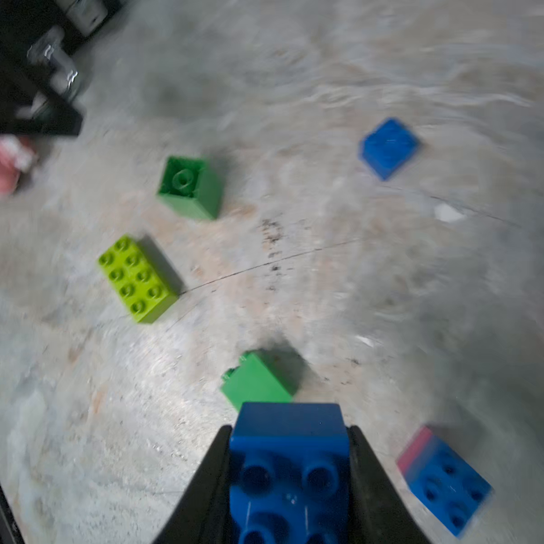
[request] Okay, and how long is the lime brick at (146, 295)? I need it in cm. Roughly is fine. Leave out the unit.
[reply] 7
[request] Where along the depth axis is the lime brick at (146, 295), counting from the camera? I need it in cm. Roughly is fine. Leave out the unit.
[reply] 24
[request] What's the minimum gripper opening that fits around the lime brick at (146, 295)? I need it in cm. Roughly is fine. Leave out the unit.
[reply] 3
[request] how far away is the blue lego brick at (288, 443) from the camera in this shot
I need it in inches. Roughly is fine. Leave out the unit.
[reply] 3
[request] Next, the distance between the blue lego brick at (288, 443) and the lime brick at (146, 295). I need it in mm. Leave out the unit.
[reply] 192
